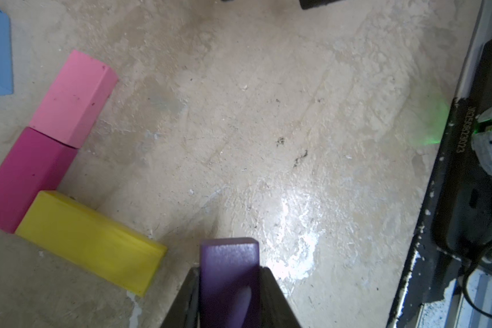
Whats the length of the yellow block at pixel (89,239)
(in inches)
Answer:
Best guess, 3.5 inches.
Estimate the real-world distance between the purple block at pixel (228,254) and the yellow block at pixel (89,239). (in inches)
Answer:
approx 3.8 inches
